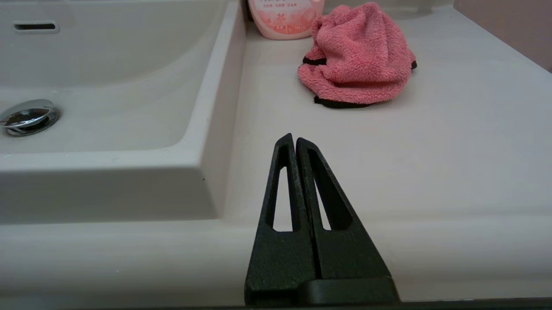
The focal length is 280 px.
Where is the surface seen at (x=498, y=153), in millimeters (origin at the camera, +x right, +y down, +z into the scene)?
(200, -2, 248)

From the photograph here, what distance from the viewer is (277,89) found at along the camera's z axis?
32.6 centimetres

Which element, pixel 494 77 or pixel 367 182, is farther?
pixel 494 77

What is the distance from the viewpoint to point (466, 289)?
197 mm

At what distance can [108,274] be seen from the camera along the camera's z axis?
18.5 centimetres

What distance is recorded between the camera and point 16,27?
0.396 meters

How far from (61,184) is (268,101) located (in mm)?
201

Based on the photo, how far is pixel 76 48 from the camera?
405 millimetres

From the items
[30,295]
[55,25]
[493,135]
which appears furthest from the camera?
[55,25]

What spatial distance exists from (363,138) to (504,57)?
259mm

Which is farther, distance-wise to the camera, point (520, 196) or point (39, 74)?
point (39, 74)

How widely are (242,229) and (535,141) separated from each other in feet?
0.915

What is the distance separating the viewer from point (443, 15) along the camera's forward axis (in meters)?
0.451

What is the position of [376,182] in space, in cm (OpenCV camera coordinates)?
(8.3, 2.2, 23.1)

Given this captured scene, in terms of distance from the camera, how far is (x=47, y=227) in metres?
0.203

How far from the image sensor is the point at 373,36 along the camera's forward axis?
0.948 feet

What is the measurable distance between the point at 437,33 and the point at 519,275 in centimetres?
35.1

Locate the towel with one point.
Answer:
(358, 56)
